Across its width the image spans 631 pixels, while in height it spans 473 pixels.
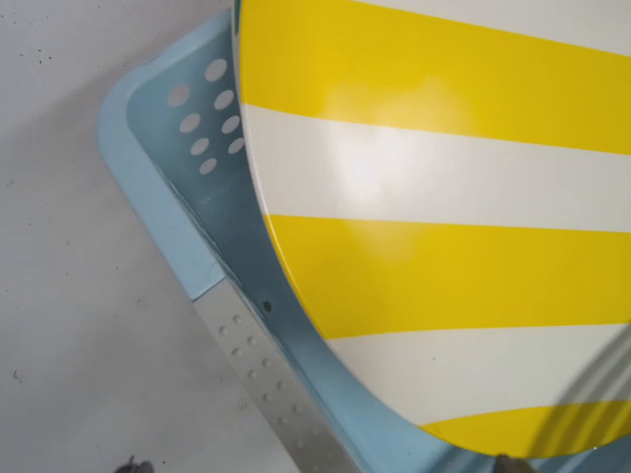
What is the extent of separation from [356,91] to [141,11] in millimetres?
157

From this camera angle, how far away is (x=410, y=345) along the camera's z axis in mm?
165

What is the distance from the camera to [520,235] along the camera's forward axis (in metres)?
0.18

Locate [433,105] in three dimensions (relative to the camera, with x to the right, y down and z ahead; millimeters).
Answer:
(40, -42, 159)

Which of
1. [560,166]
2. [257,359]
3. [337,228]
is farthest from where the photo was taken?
[560,166]

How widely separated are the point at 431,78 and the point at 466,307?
0.252ft

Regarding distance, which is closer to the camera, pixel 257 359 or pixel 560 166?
pixel 257 359

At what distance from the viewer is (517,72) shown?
0.17 m

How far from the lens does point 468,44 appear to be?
15.9 cm

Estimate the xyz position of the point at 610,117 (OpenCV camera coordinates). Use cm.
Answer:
(11.2, -4.4, 18.4)

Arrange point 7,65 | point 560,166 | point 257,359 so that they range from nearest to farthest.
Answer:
point 257,359
point 560,166
point 7,65

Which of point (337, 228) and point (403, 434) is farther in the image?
point (403, 434)

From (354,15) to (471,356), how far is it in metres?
0.12

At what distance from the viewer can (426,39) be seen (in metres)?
0.15

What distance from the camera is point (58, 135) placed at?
0.711 ft

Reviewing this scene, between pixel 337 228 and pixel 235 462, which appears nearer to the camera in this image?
pixel 337 228

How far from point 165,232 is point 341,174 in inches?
2.32

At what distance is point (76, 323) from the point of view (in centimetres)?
19.6

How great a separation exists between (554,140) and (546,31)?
3.7cm

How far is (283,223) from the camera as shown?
0.15 metres

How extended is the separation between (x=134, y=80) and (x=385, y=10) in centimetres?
8.2

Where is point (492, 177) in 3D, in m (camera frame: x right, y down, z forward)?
(0.063, -0.021, 0.170)

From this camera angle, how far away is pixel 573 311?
0.19 meters
